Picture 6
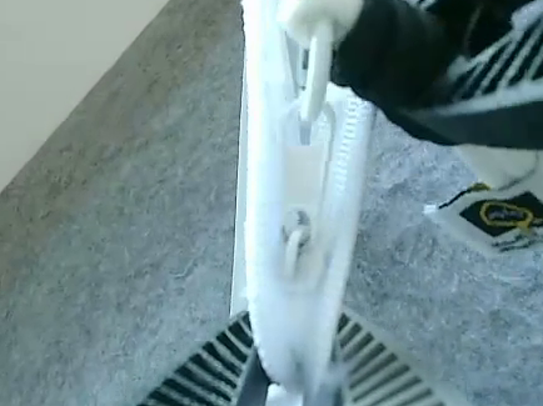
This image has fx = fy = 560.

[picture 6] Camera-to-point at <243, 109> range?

39.4 cm

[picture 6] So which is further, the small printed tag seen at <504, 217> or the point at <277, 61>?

the small printed tag seen at <504, 217>

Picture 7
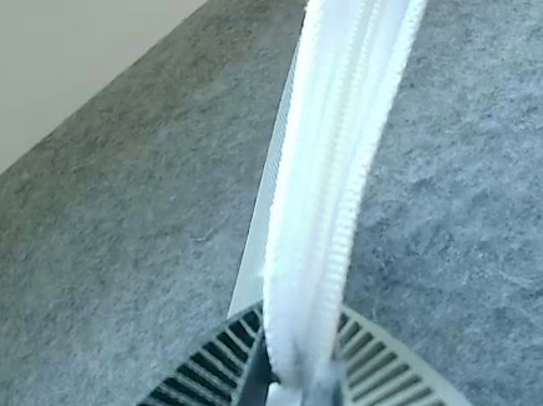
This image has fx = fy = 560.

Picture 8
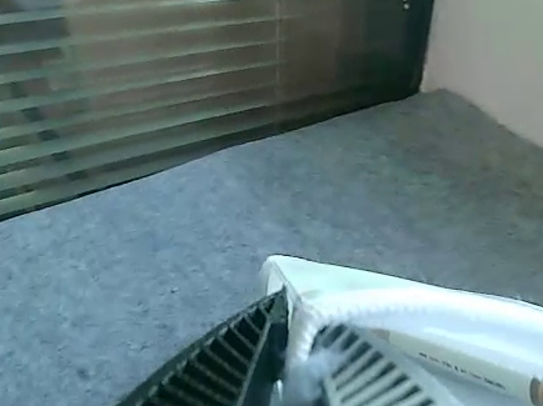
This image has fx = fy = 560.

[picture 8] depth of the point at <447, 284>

43.8 cm

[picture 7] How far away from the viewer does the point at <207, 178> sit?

37.9 cm

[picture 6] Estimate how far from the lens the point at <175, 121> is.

42.8 cm

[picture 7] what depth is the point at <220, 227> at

34.9 cm

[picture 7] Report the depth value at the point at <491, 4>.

35.1 cm

